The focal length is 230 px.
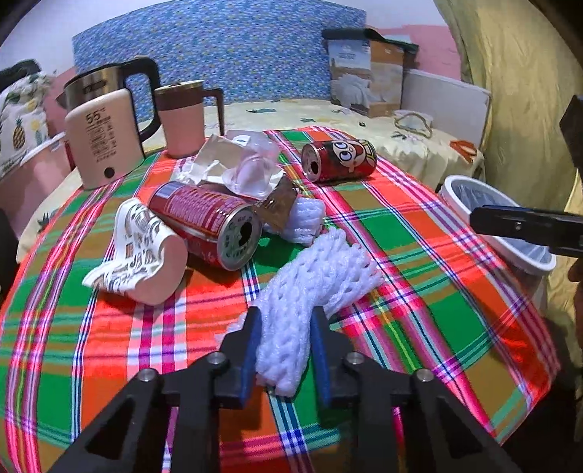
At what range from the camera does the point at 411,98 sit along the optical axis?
1.182m

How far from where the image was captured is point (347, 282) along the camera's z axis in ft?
0.440

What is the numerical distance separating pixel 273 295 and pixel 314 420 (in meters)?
0.072

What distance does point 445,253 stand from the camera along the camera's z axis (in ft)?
0.621

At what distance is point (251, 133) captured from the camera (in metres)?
0.264

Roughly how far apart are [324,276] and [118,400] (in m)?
0.118

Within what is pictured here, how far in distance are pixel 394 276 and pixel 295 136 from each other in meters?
0.361

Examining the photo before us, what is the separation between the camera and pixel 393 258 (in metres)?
0.182

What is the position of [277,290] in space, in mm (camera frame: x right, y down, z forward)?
(-8, 30, 128)

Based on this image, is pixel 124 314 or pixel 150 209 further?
pixel 150 209

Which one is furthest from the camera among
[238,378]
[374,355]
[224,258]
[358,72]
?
[358,72]

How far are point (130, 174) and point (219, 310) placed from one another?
1.088ft

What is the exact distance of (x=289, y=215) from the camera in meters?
0.183

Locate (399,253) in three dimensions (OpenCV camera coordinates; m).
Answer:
(0.093, 0.014, 0.187)

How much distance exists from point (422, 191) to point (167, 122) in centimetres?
41.1

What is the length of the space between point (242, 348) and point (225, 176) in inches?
5.51

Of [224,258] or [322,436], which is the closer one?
[322,436]

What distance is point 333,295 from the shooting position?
0.131 m

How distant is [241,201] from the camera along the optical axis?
0.507 ft

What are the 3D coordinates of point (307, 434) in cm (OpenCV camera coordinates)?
(0.9, 9.4, 8.3)

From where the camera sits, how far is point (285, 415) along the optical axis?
3.56 inches

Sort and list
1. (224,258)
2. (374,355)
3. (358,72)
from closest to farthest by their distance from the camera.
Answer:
(374,355) → (224,258) → (358,72)

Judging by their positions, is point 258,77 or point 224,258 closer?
point 224,258
